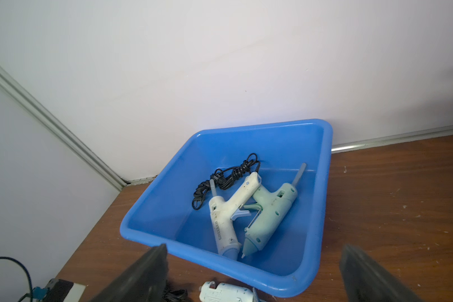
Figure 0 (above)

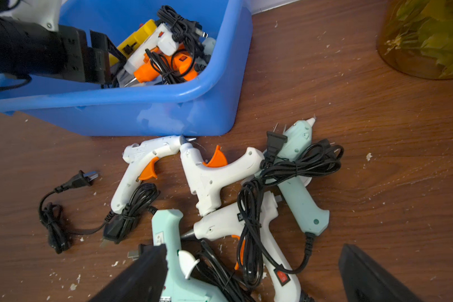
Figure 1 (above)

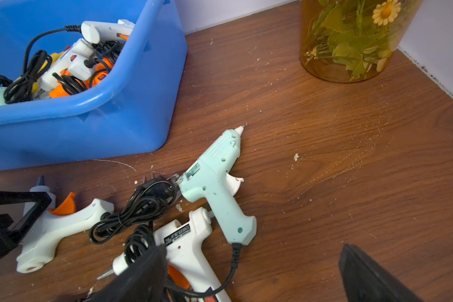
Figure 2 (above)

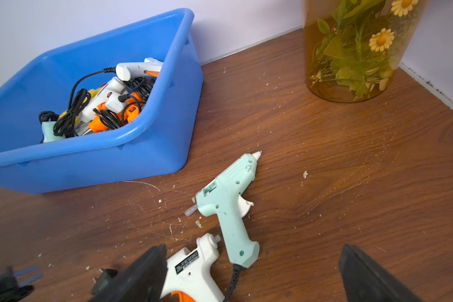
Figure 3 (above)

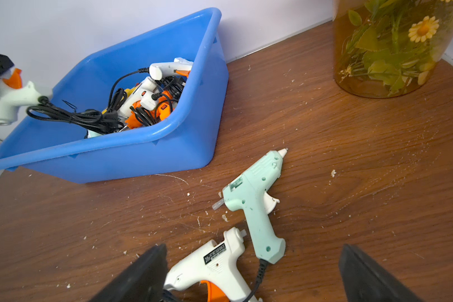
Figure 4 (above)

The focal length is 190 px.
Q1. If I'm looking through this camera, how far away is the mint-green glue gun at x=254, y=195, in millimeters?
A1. 246 mm

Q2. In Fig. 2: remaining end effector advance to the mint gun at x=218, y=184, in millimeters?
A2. 114 mm

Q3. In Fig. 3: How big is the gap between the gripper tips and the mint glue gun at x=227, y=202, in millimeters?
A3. 150 mm

